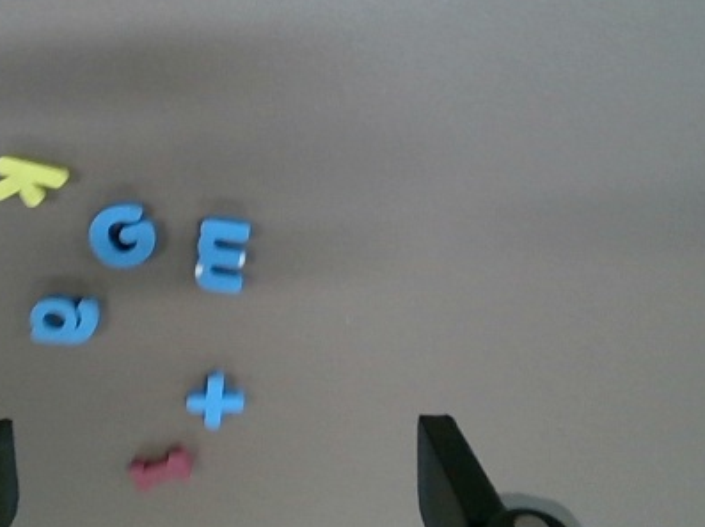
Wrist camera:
- How wide is the small blue letter at (121, 233), for grasping purposes? Give it in cm. Format: JSON
- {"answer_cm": 3.2}
- From where this photo was taken, how far away is the small blue letter at (121, 233)? Give it in cm. Format: JSON
- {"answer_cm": 33.5}
